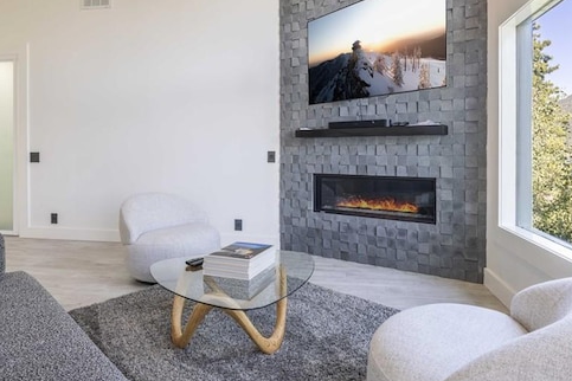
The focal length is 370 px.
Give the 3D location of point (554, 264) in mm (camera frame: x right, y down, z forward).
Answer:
(1336, 363, 1885)

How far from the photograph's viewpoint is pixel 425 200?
10.4ft

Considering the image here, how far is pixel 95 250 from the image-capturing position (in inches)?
150

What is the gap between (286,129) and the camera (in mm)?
3788

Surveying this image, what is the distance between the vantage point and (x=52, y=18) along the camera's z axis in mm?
4159

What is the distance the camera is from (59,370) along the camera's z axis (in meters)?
1.00

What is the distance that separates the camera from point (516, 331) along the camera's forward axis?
1307 mm

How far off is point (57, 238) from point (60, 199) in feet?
1.49

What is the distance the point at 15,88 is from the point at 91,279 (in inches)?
116

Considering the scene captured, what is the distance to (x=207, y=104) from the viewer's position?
3.98 m

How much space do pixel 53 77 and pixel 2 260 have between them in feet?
10.8

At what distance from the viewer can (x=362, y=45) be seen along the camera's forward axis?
334cm

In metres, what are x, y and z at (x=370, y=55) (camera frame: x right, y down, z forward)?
(0.77, -1.24, 3.31)

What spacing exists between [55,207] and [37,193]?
0.94ft

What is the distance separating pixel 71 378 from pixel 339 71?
3169 mm

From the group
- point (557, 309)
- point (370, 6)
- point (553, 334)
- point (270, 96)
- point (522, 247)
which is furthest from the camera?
point (270, 96)

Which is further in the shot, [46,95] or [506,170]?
[46,95]

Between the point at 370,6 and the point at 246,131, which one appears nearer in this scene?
the point at 370,6

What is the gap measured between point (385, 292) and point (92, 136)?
11.8ft

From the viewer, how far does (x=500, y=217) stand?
2572 mm

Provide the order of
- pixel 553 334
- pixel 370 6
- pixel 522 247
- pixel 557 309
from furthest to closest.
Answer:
pixel 370 6, pixel 522 247, pixel 557 309, pixel 553 334

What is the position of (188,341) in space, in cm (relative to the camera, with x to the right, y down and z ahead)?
(-48, 74, 185)

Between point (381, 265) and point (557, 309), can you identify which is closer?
point (557, 309)
